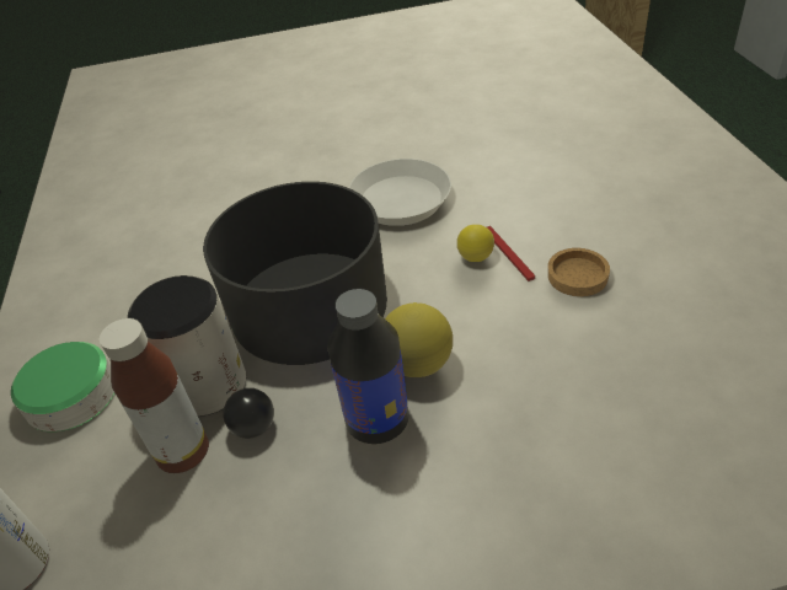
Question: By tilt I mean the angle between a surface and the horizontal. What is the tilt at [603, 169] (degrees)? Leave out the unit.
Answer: 0

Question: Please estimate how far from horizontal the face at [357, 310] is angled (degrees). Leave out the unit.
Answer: 2

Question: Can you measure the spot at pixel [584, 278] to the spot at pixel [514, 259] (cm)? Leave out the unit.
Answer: 7.4

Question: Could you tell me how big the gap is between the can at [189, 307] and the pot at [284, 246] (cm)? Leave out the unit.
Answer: 1.3

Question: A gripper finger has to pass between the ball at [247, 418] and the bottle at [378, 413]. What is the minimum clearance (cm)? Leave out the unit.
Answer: 5.8

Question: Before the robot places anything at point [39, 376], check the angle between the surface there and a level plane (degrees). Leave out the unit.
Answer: 0

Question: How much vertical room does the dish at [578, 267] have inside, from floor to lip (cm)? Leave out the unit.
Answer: 1.0

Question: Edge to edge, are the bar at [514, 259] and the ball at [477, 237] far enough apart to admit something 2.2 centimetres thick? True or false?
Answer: False.

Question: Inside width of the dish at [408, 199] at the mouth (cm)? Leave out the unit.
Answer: 11.9

